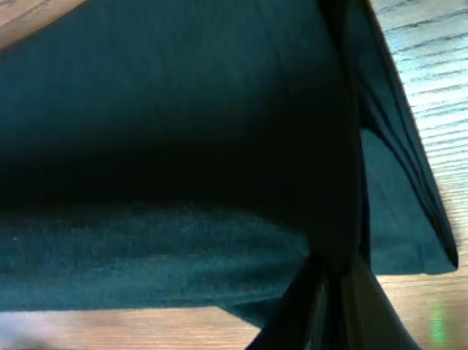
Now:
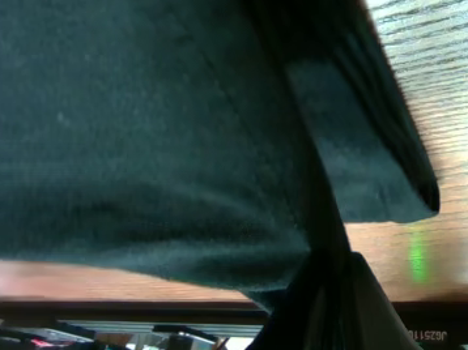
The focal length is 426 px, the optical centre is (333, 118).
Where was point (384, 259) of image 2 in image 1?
[412, 318]
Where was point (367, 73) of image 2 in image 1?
[413, 173]
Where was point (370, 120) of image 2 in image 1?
[412, 202]
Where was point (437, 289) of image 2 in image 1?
out of view
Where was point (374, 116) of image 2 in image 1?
[415, 200]
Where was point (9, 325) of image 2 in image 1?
out of view
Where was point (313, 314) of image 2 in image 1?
on the gripper
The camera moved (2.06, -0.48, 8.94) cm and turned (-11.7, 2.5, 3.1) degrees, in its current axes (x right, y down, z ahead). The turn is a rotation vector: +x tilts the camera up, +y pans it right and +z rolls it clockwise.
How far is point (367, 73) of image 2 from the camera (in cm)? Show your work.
Same point in image 1: (413, 173)
Lens distortion: small
With the camera's turn undone = (413, 173) rotated by (11.7, -2.5, -3.1) degrees = (394, 82)
Parallax in x = 394 − 367 = 27 px
Pixels from centre = 394 − 333 = 61 px
Depth = (focal length × move right − pixels from centre × move ahead) ÷ parallax = (426 × 2.06 − 61 × 8.94) ÷ 27 = (877.56 − 545.34) ÷ 27 = 332.22 ÷ 27 = 12.3 cm
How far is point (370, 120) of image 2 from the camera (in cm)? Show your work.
Same point in image 1: (412, 202)
Lens distortion: small
With the camera's turn undone = (412, 202) rotated by (11.7, -2.5, -3.1) degrees = (394, 110)
Parallax in x = 394 − 370 = 24 px
Pixels from centre = 394 − 333 = 61 px
Depth = (focal length × move right − pixels from centre × move ahead) ÷ parallax = (426 × 2.06 − 61 × 8.94) ÷ 24 = (877.56 − 545.34) ÷ 24 = 332.22 ÷ 24 = 13.8 cm
